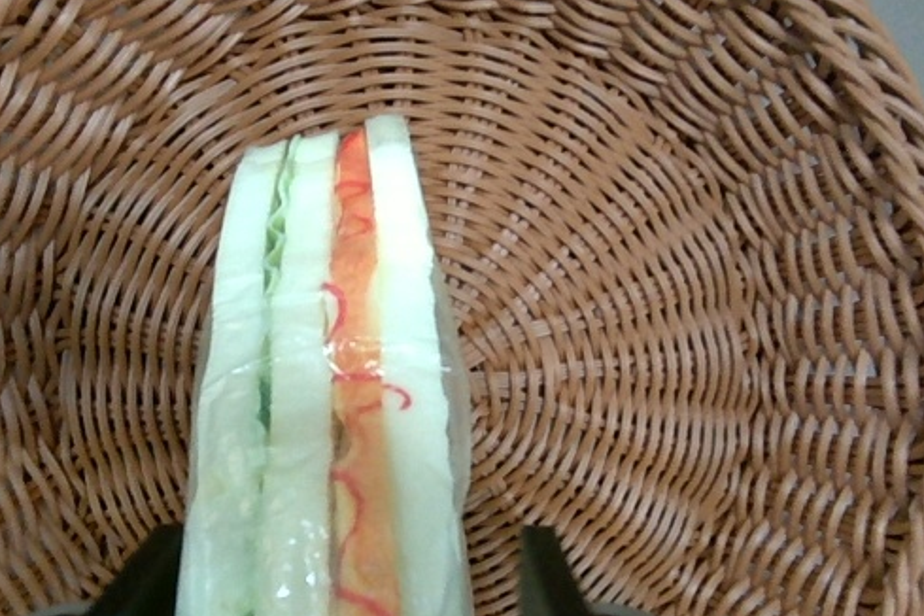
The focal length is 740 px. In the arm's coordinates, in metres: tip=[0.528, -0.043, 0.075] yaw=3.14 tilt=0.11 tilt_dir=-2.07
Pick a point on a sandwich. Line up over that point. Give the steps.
Sandwich: at (327, 460)
Spot straight below the gripper: (360, 552)
Gap right in the picture ≈ -0.005 m
Gap up in the picture ≈ 0.028 m
Picture right, in the arm's axes = (cos(yaw), sin(yaw)) = (cos(3.14), sin(3.14)) = (-1.000, 0.002)
Picture up, in the arm's axes = (-sin(yaw), cos(yaw)) = (-0.002, -1.000)
Move = gap right × picture right + gap up × picture up = -0.005 × (-1.000, 0.002) + 0.028 × (-0.002, -1.000) = (0.005, -0.028) m
Target = tip + move = (0.528, -0.043) + (0.005, -0.028) = (0.533, -0.071) m
Length of the move = √(0.005² + (-0.028)²) = 0.028 m
Lined up already (within 0.02 m)? 0.028 ≥ 0.02, so no
